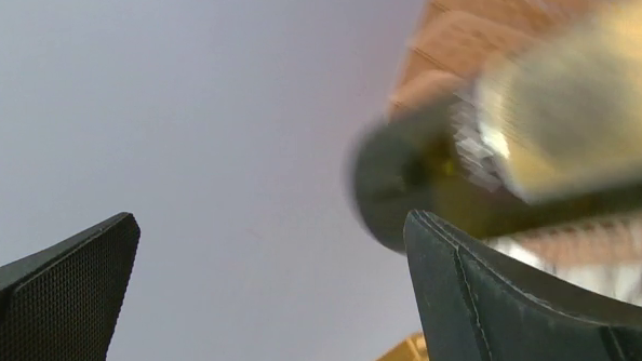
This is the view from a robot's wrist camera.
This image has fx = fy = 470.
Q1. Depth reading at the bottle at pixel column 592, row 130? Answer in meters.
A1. Roughly 0.148 m

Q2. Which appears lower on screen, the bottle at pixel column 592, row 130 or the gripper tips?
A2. The gripper tips

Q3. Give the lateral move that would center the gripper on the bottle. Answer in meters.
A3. 0.103 m right

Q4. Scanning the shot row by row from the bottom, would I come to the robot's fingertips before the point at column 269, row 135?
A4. Yes

